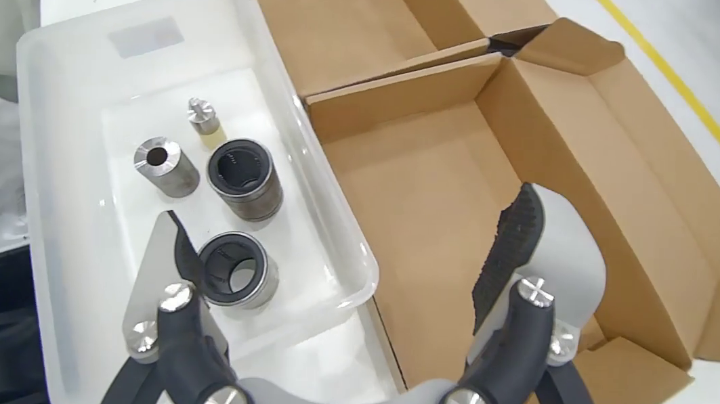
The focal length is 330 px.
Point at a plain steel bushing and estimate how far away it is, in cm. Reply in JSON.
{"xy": [166, 165], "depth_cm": 26.4}
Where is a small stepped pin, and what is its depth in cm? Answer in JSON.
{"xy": [202, 116], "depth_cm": 28.9}
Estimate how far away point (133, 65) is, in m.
0.305
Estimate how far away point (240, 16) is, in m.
0.304
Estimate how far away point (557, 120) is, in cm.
31.1
